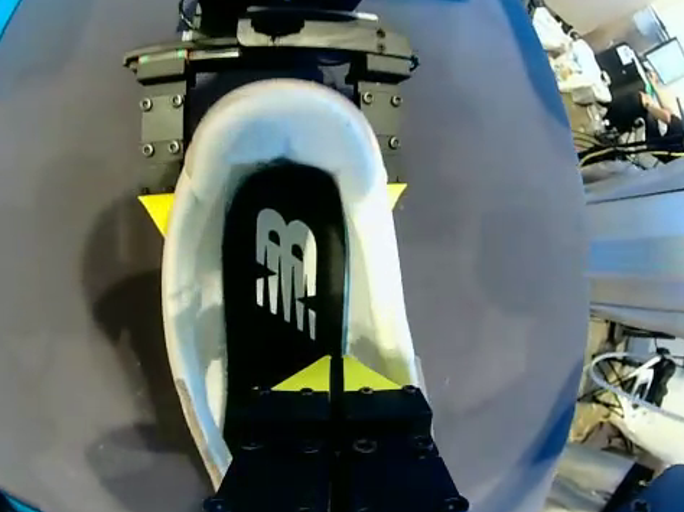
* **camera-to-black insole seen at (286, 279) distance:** 13.8 cm
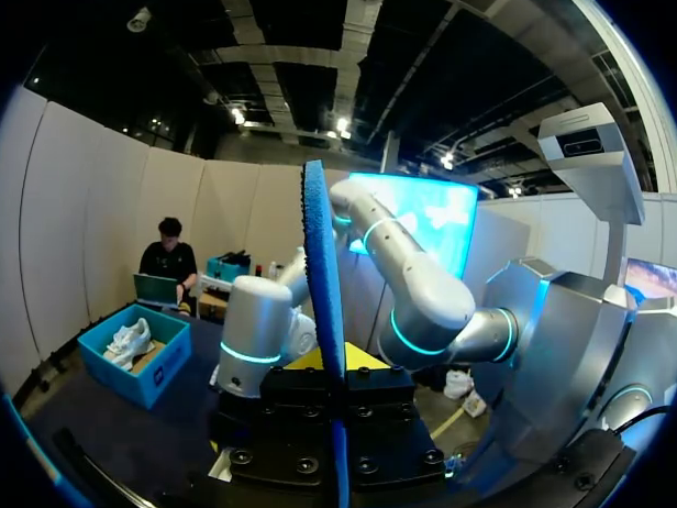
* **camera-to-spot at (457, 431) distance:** 131.0 cm
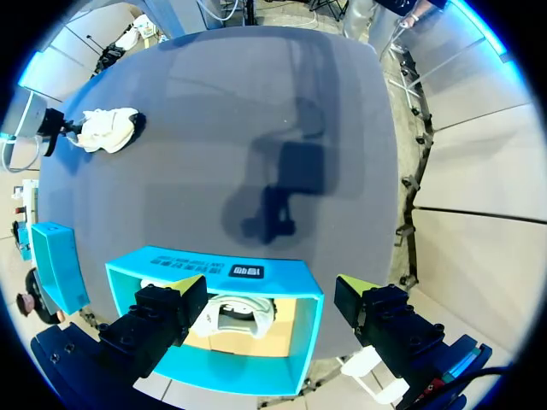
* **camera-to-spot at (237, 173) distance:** 34.8 cm
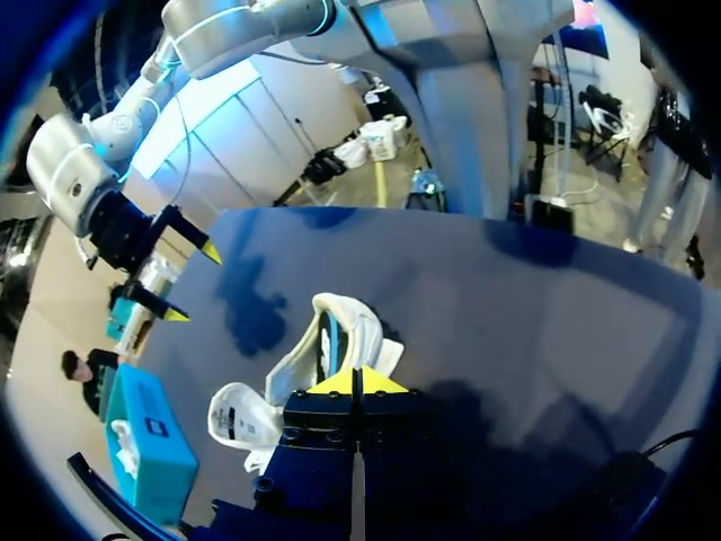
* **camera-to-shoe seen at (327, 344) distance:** 24.1 cm
